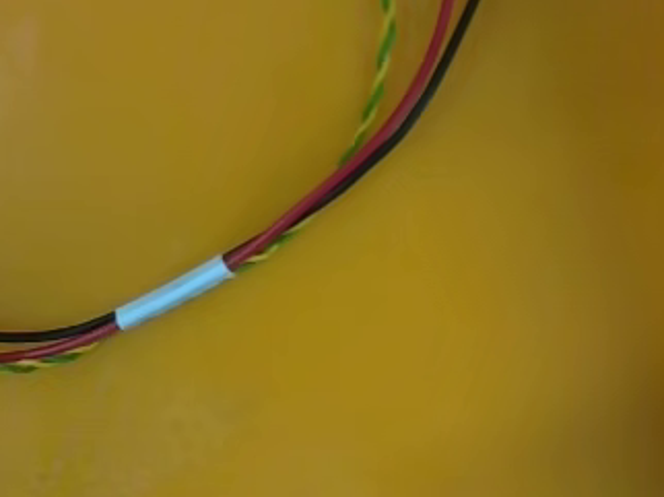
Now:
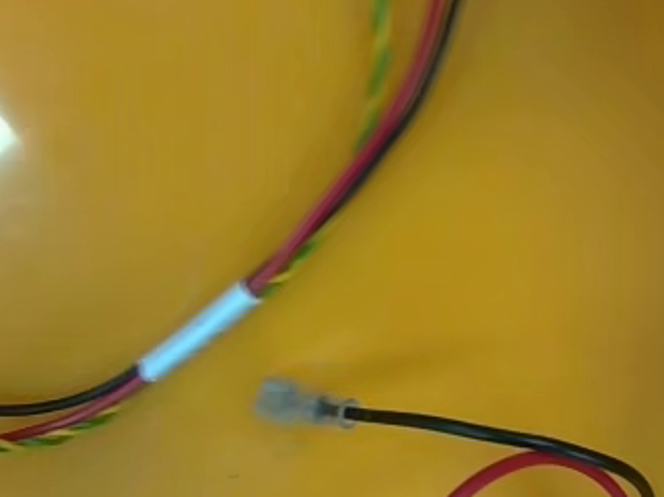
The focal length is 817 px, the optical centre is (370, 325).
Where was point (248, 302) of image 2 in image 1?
[223, 274]
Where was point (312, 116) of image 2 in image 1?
[309, 127]
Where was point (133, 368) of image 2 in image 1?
[108, 314]
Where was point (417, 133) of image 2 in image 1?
[395, 158]
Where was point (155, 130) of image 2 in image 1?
[171, 112]
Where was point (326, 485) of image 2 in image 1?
[259, 448]
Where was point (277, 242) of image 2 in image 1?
[258, 228]
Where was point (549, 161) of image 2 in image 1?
[498, 203]
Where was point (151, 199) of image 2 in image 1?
[155, 170]
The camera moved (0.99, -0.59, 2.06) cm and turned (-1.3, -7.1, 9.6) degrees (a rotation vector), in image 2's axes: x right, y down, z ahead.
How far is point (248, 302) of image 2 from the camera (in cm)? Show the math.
Match in image 1: (223, 274)
Lens distortion: small
With the camera's turn undone = (223, 274) rotated by (1.3, 7.1, -9.6) degrees = (317, 273)
Shift in x = 317 − 248 = 69 px
Pixels from centre = 317 − 370 = -53 px
Depth = (focal length × move right − pixels from centre × move ahead) / shift = (817 × 0.99 − (-53) × 2.06) / 69 = (808.83 − (-109.18)) / 69 = 918.01 / 69 = 13.3 cm
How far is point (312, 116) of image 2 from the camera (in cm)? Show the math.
Match in image 1: (309, 127)
Lens distortion: small
With the camera's turn undone = (309, 127) rotated by (1.3, 7.1, -9.6) degrees = (376, 113)
Shift in x = 376 − 312 = 64 px
Pixels from centre = 376 − 370 = 6 px
Depth = (focal length × move right − pixels from centre × move ahead) / shift = (817 × 0.99 − 6 × 2.06) / 64 = (808.83 − 12.36) / 64 = 796.47 / 64 = 12.4 cm
